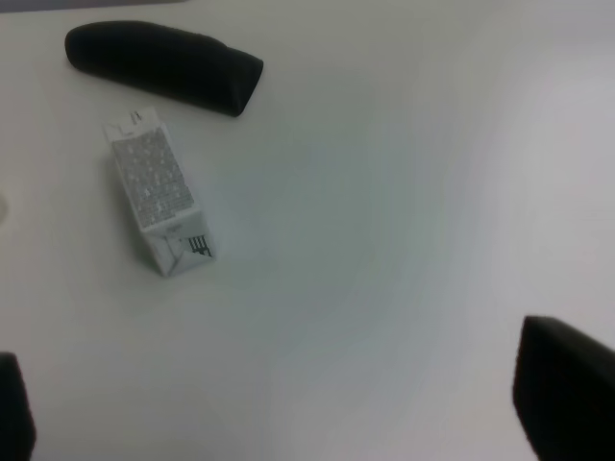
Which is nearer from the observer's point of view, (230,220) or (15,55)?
(230,220)

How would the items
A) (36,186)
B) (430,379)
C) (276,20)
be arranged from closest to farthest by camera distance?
(430,379) < (36,186) < (276,20)

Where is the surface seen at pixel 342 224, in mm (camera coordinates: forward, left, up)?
(458, -23, 15)

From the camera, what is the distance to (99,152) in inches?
20.02

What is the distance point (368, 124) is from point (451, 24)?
0.526 ft

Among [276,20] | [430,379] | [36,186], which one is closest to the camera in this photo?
[430,379]

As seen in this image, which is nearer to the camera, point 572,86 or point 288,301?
point 288,301

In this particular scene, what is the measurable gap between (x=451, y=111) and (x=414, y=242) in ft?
0.476

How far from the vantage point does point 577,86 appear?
0.534m

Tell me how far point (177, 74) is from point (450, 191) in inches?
10.06

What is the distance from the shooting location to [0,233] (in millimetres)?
463

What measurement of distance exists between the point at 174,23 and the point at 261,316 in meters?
0.350

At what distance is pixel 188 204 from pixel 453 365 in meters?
0.205

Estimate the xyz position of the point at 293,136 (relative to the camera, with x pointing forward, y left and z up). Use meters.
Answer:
(0.512, 0.017, 0.092)

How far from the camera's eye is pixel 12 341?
0.411m

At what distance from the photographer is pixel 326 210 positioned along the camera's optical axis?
0.466 metres

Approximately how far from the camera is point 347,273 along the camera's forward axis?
43.3cm

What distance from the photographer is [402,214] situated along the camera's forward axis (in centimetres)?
46.1

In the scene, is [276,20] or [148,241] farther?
[276,20]

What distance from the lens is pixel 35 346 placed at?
1.340ft

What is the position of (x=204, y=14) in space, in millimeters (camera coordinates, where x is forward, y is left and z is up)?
(612, 112, 235)

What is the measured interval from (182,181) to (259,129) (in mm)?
137

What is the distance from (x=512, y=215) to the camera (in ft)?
1.501
